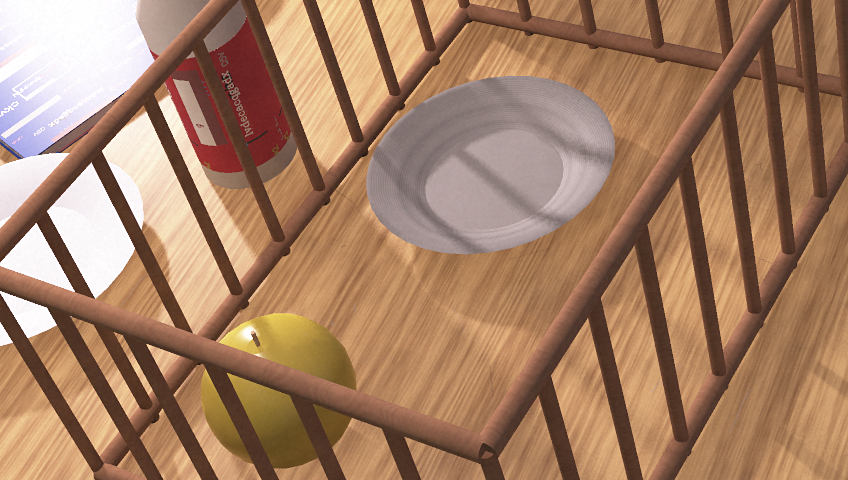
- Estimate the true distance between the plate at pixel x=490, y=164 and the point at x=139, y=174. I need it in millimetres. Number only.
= 244
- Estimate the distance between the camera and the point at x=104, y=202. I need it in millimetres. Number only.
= 1105
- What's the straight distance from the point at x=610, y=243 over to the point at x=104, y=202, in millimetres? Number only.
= 466
